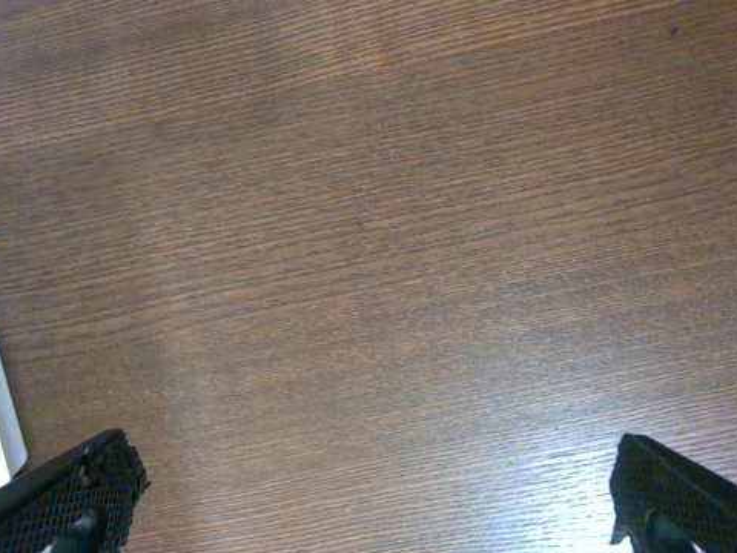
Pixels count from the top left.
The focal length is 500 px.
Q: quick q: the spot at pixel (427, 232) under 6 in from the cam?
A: No
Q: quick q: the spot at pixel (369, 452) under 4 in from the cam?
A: No
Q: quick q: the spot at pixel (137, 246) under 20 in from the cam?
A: Yes
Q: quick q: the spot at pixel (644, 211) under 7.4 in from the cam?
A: No
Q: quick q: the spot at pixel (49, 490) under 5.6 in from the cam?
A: Yes
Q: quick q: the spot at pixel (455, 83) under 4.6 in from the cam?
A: No
